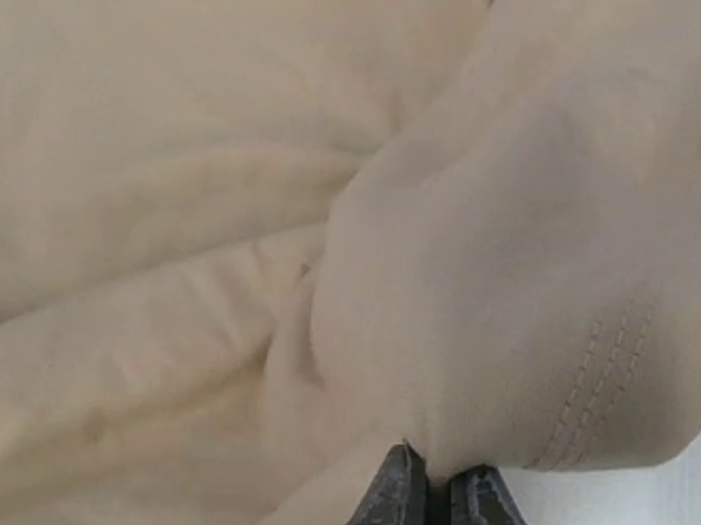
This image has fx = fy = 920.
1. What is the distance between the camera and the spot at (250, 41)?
397 millimeters
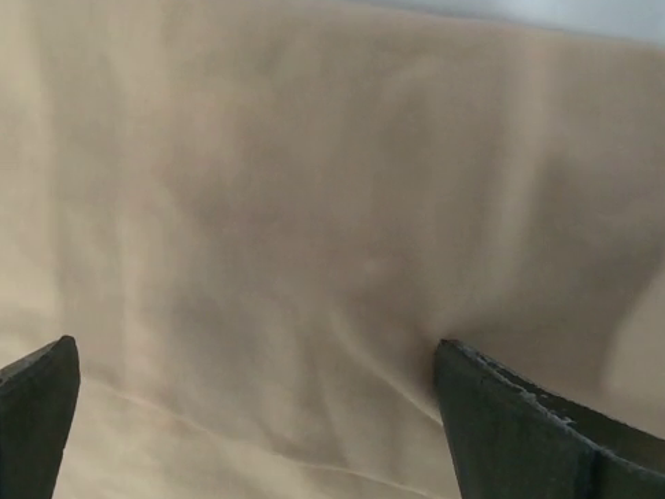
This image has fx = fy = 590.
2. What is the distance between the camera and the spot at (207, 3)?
155 millimeters
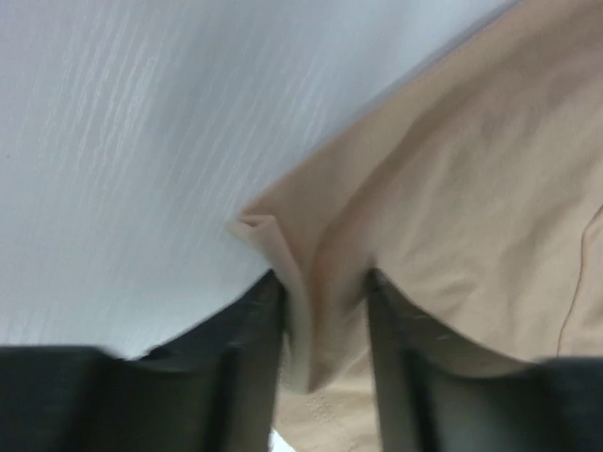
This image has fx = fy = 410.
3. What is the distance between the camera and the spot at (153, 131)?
128 millimeters
